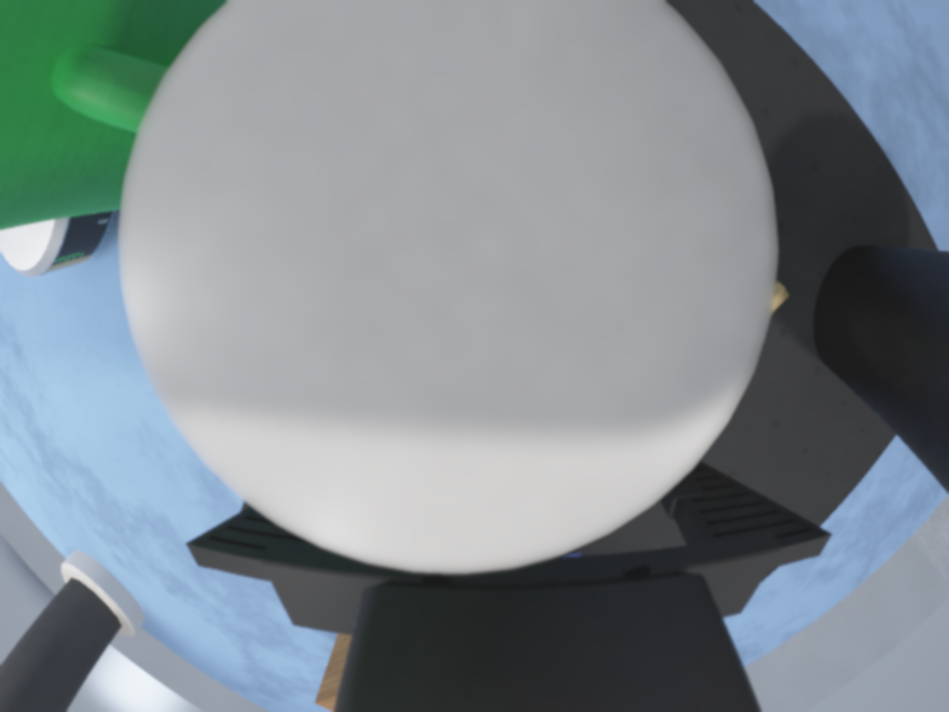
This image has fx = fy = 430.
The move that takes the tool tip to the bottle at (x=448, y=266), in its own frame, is 0.011 m to the left, 0.067 m up and 0.086 m back.
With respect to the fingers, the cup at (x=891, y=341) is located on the right.
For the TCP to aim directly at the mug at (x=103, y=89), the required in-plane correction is 0.059 m to the left and 0.089 m up.
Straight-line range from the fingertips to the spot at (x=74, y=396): 0.244 m.
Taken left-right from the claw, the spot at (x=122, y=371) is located 0.183 m to the left.
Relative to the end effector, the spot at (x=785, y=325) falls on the right.
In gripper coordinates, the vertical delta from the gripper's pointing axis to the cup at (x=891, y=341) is 0.042 m up.
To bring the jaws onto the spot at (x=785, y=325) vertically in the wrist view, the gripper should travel 0.030 m up.
